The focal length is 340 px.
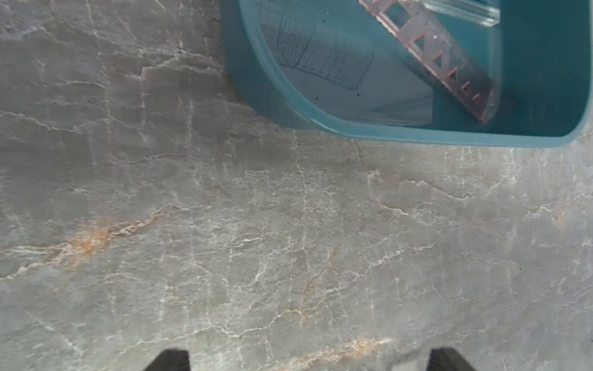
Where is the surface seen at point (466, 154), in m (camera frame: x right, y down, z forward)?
(0.131, -0.023, 0.262)

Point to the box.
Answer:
[237, 29]

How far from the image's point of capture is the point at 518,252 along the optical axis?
11.56 inches

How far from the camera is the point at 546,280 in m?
0.315

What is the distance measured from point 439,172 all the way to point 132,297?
0.681 feet

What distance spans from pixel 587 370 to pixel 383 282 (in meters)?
0.296

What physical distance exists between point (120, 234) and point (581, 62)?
296 millimetres

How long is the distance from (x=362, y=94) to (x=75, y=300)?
181mm

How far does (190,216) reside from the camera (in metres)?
0.169

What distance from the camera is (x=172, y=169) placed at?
165 millimetres

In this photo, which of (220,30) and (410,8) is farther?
(410,8)

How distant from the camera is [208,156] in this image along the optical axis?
0.566 feet

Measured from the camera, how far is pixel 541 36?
0.808 feet

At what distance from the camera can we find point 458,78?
0.833 feet

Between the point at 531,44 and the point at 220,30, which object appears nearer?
the point at 220,30

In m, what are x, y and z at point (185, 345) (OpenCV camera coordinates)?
(-0.054, 0.072, 0.169)

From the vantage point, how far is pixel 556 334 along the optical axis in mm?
322
